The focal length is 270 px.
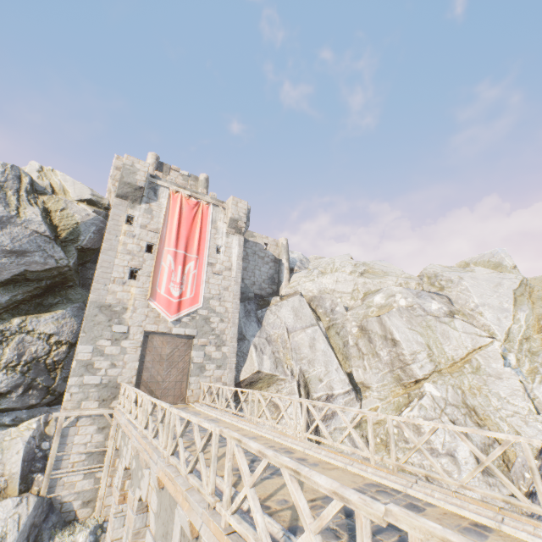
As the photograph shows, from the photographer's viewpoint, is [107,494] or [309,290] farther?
[309,290]

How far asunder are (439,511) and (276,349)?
640 inches

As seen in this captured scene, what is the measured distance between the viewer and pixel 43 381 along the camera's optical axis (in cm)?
1379

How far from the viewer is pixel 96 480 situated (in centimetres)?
1285

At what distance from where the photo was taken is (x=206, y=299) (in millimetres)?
18281

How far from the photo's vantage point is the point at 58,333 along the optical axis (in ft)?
47.7

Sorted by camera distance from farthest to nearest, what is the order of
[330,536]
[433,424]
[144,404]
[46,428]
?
[46,428], [144,404], [433,424], [330,536]

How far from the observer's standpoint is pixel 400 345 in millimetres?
19156

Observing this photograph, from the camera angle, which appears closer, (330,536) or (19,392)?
(330,536)

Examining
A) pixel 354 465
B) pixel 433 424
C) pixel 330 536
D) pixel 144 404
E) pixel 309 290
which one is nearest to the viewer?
pixel 330 536

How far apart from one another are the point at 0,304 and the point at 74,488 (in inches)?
367

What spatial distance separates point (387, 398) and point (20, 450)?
65.1 ft

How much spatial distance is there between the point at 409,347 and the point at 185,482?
17.7 metres

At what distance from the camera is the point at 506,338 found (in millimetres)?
17391

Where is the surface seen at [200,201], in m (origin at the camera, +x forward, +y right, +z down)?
(19.81, -5.17, -5.11)

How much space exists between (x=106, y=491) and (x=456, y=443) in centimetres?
1789

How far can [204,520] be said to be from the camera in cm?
427

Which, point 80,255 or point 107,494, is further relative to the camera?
point 80,255

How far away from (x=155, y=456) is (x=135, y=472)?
3447mm

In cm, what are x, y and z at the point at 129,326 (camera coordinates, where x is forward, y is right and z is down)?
(1529, -796, 313)

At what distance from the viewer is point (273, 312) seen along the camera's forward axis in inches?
896

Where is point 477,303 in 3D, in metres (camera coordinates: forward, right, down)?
(19.61, 14.92, 2.36)

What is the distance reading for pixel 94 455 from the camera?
13.0 m
